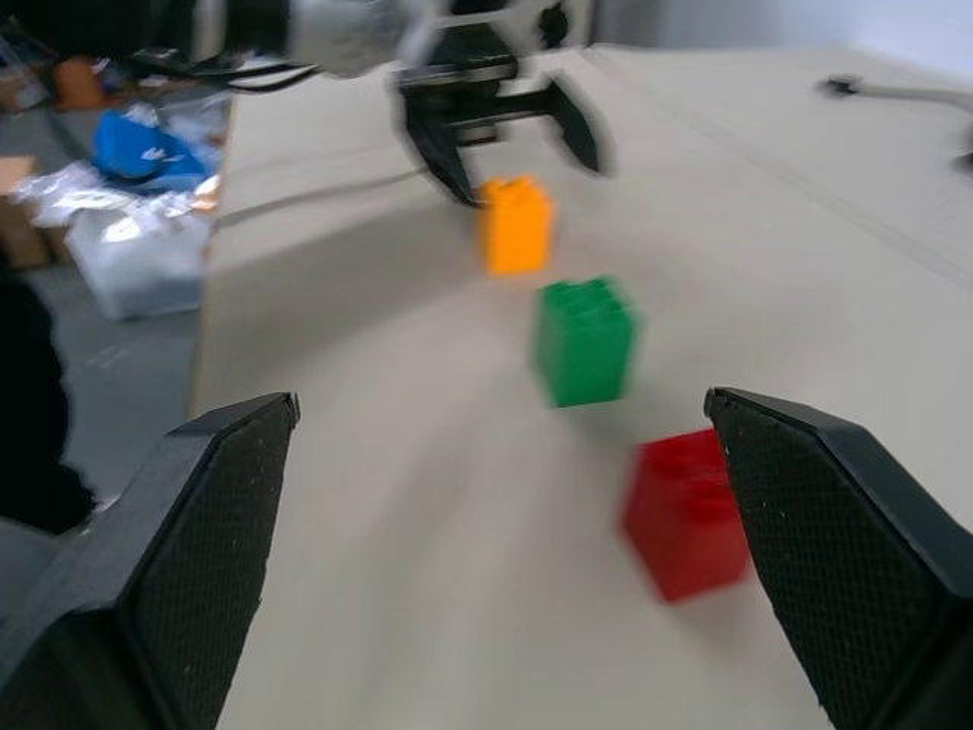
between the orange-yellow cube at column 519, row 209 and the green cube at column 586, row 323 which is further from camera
The orange-yellow cube.
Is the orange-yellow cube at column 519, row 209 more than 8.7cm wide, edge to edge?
Nope.
